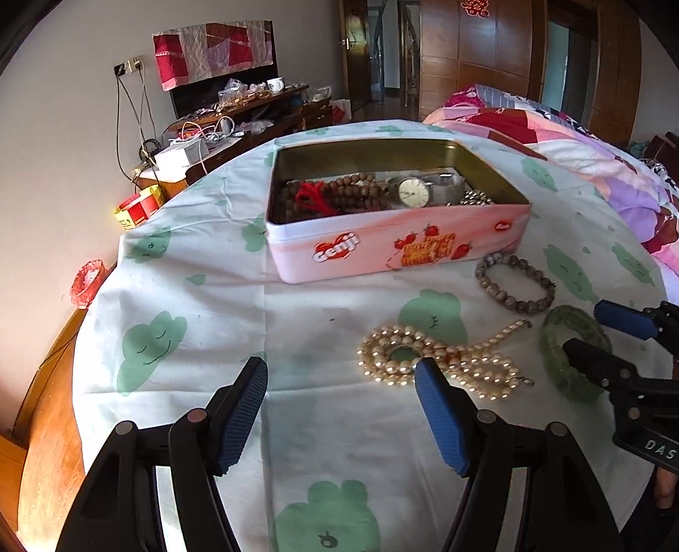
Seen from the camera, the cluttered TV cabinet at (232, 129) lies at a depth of 1060 millimetres.
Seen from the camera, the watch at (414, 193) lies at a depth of 224 millimetres.
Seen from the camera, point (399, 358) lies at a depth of 135 millimetres.
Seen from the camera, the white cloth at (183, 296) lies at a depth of 163 millimetres.
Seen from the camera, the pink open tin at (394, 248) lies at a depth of 171 millimetres.
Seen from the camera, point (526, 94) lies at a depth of 1825 millimetres.
